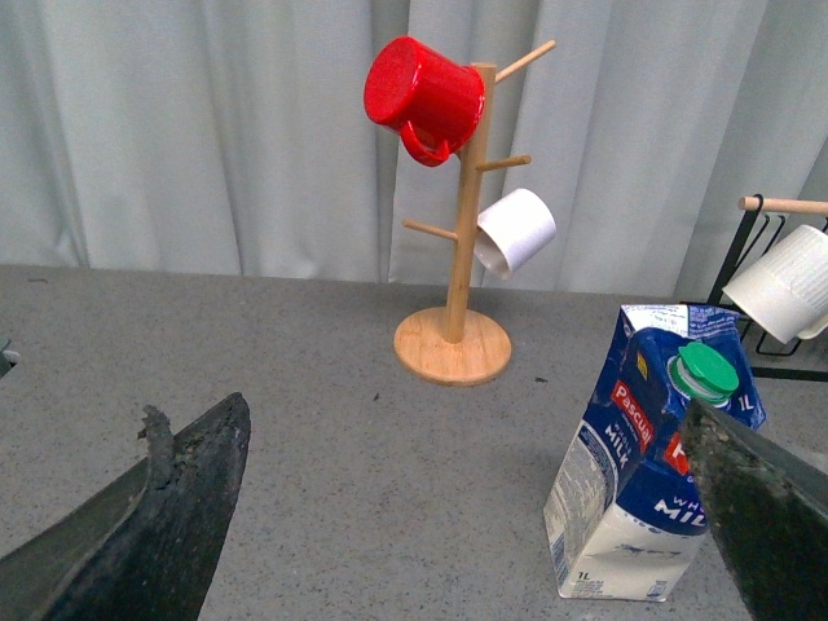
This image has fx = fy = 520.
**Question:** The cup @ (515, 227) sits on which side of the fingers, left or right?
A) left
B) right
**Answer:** B

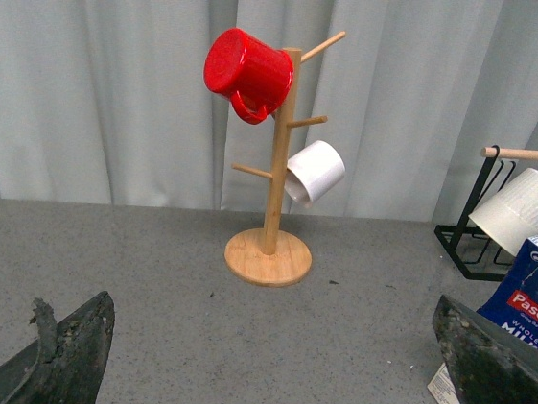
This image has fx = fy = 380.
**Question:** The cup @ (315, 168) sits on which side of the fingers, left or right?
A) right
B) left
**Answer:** A

